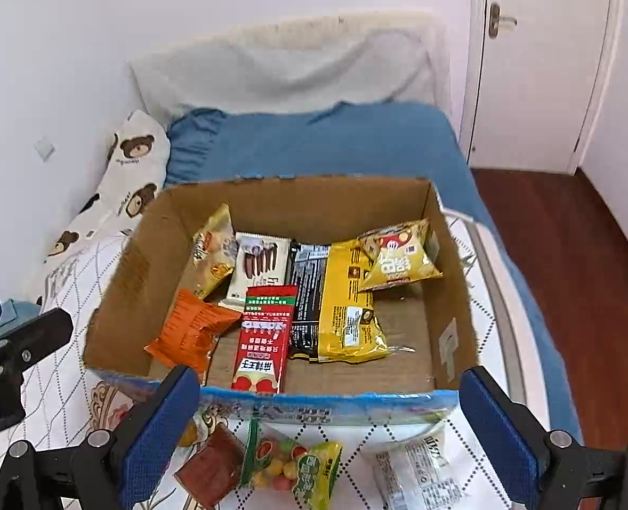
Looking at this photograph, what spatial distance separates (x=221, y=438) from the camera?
320 millimetres

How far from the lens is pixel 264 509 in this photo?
275 mm

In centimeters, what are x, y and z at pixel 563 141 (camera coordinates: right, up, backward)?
(153.5, 74.2, -153.1)

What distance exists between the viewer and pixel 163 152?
4.152ft

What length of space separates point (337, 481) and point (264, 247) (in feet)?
1.01

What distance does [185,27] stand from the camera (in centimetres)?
119.1

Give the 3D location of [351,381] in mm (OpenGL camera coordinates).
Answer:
(41, -140, -346)

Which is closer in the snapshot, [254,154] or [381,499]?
[381,499]

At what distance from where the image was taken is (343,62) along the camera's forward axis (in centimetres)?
128.7

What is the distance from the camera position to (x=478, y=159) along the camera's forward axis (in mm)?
1769

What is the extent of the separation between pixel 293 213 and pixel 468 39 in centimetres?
144.5

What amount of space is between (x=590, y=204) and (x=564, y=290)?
0.79 metres

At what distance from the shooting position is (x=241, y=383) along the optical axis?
1.104 ft

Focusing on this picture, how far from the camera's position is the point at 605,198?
54.89 inches

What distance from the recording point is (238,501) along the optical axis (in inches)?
11.13

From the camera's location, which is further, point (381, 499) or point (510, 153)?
point (510, 153)

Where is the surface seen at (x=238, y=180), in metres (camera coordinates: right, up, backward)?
(-0.097, 0.095, -0.408)

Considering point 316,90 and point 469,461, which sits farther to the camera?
point 316,90

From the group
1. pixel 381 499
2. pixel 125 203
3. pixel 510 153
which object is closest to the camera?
pixel 381 499

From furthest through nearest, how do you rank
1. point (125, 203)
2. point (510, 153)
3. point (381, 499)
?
point (510, 153) → point (125, 203) → point (381, 499)

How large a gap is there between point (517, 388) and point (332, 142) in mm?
1132

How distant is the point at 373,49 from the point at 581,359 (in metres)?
1.60

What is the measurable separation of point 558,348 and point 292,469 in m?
1.28
